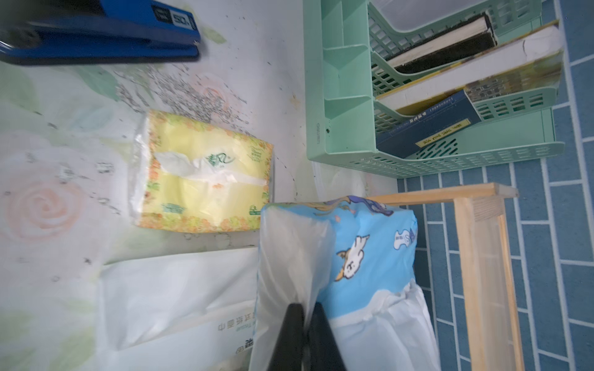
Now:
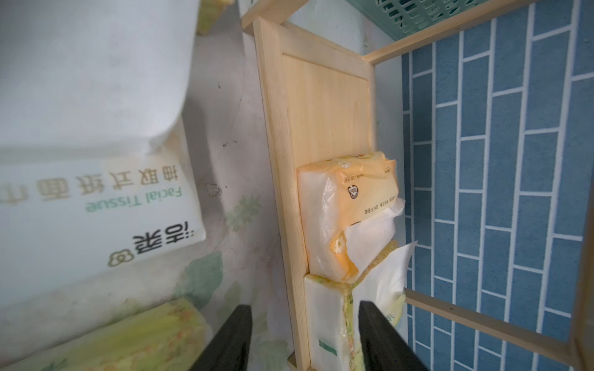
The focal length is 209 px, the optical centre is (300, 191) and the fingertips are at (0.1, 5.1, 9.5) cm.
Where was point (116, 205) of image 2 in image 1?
[244, 327]
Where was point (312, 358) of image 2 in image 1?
out of view
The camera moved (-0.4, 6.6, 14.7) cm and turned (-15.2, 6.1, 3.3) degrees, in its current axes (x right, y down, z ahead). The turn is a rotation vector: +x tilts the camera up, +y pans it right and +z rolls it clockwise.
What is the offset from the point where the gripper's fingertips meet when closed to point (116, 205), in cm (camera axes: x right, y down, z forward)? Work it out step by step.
In image 1: (244, 327)
Lens distortion: small
Corrected for the turn = (244, 327) rotated by (15.2, -6.1, -3.3) degrees = (234, 264)
Shift in x = 234 - 116 = 118 px
Pixels from centre = 234 - 300 = -66 px
Depth = (focal length * move right - pixels from centre * move ahead) / shift = (209 * (-0.4) - (-66) * 14.7) / 118 = (-83.6 - (-970.2)) / 118 = 886.6 / 118 = 7.5 cm
Right of the camera = (x - centre x) * depth / focal length = (116 - 300) * 7.5 / 209 = -6.6 cm
Down from the camera = (y - centre y) * depth / focal length = (205 - 191) * 7.5 / 209 = 0.5 cm
Offset = (right, down, depth) - fingertips = (-6.6, 0.5, 7.5) - (0.1, 5.1, 9.5) = (-6.7, -4.6, -2.0) cm
Would the fingertips close on that exact spot? no
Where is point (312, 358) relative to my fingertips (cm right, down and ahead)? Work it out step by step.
In image 1: out of view, so can't triangulate
Depth by eye ≈ 20.4 cm
Right of the camera ≈ 1.1 cm
Down from the camera ≈ 15.2 cm
Offset = (right, down, depth) - fingertips = (1.1, 15.2, 20.4) - (0.1, 5.1, 9.5) = (1.0, 10.1, 10.9) cm
Would the fingertips close on that exact spot? no
